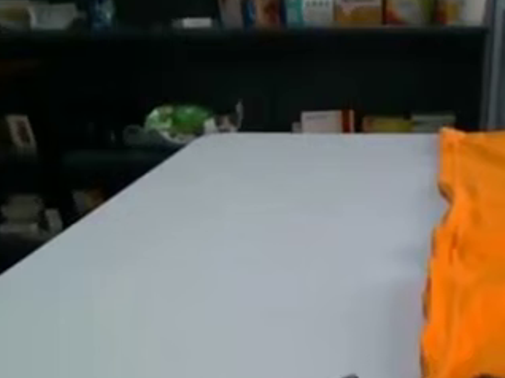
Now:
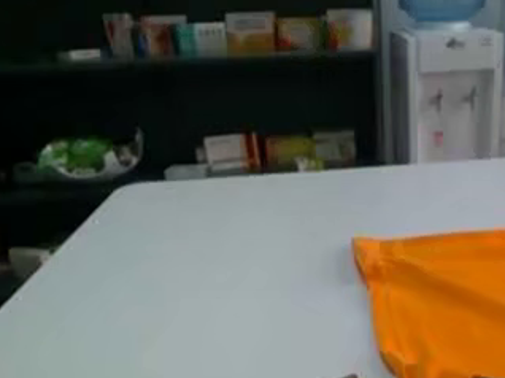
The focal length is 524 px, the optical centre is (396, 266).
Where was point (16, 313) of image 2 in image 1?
[58, 252]
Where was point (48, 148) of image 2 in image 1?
[154, 112]
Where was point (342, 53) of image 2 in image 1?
[451, 29]
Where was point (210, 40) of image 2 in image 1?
[317, 12]
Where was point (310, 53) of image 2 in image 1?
[417, 28]
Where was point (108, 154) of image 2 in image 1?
[209, 122]
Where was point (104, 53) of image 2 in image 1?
[214, 21]
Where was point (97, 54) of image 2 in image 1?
[208, 23]
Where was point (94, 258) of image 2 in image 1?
[156, 203]
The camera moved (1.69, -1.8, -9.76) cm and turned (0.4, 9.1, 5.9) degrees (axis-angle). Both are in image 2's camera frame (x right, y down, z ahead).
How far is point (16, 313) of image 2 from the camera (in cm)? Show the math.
Match in image 1: (58, 252)
Lens distortion: too large to triangulate
Depth by eye ≈ 41.9 cm
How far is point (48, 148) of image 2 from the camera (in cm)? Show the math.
Match in image 1: (154, 112)
Lens distortion: too large to triangulate
Depth by eye ≈ 162.9 cm
